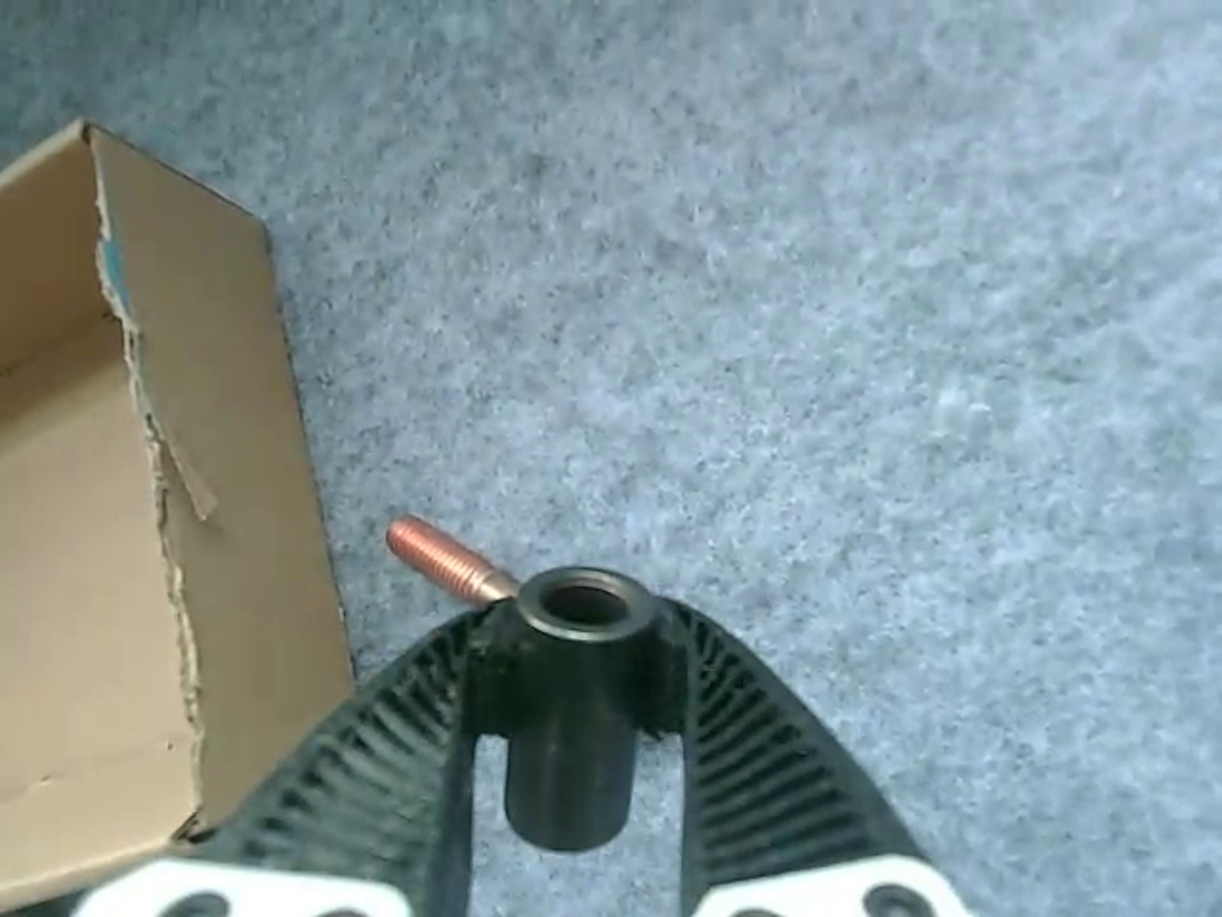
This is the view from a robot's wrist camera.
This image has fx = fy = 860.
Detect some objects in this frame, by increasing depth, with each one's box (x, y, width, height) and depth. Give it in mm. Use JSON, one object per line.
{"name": "copper threaded bolt", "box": [386, 516, 133, 90], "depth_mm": 183}
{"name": "cardboard box", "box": [0, 122, 351, 789], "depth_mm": 223}

